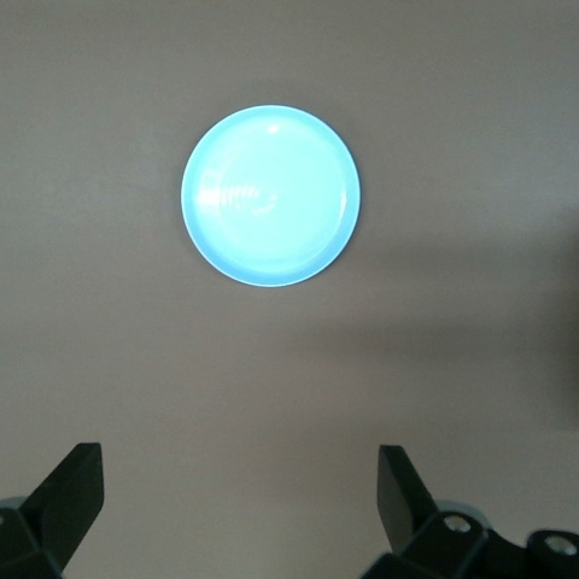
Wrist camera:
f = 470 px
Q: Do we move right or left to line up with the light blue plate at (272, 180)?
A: I'm going with right.
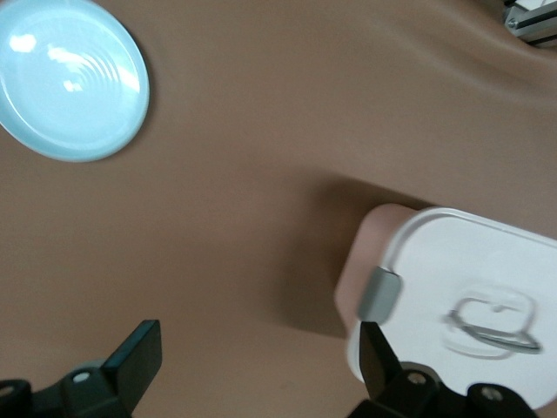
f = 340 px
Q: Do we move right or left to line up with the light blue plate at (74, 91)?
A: I'm going with left.
